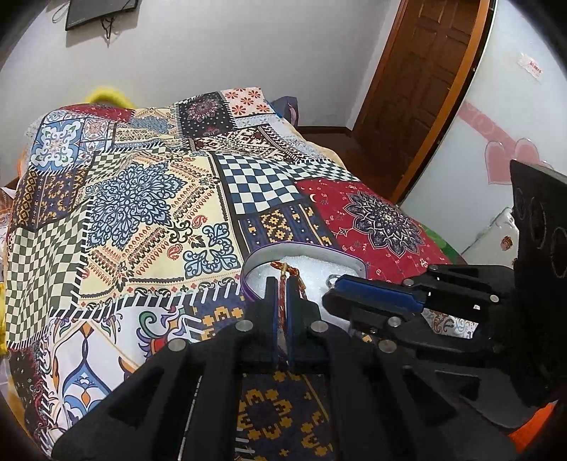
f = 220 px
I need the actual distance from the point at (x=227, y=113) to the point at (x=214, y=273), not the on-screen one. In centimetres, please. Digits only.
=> 50.0
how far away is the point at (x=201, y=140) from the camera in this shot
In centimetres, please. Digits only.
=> 46.1
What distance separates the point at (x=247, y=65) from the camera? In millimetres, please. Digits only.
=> 1057
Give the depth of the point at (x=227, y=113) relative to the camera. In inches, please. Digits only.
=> 20.6
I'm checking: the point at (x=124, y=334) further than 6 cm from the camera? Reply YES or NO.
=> YES
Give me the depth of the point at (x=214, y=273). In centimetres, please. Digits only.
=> 18.2
